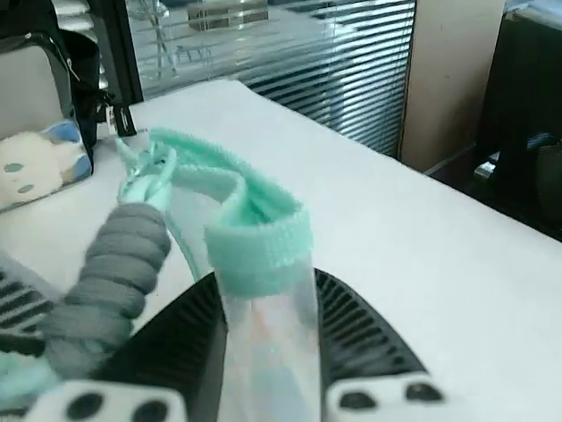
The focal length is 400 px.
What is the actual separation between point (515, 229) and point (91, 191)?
451 mm

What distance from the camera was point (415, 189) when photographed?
0.47 metres

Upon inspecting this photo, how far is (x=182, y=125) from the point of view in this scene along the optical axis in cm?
55.8

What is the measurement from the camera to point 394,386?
8.0cm

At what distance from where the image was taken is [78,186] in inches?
17.53

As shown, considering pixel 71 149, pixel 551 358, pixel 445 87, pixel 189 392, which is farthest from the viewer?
pixel 445 87

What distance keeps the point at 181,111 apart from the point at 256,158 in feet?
0.53

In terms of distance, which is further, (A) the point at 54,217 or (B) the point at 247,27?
(B) the point at 247,27

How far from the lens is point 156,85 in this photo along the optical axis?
0.70 metres

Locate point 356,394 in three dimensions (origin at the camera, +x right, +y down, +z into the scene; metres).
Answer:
(0.015, 0.036, 0.079)

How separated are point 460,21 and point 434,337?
1070 millimetres

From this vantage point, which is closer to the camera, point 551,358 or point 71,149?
point 551,358

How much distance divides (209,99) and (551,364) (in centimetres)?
53.1

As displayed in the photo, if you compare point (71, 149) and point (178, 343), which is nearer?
point (178, 343)

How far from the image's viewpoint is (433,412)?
0.07 metres

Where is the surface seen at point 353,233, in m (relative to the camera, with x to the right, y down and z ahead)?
(0.073, 0.023, 0.406)

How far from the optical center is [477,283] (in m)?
0.36

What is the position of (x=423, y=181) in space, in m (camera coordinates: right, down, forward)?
(0.170, -0.035, 0.478)

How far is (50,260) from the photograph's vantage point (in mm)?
362

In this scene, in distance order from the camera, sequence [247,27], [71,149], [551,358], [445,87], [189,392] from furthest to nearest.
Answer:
[445,87]
[247,27]
[71,149]
[551,358]
[189,392]

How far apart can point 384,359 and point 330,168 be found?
413 mm

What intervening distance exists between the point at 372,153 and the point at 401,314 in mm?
247

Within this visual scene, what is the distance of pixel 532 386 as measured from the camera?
0.29 m
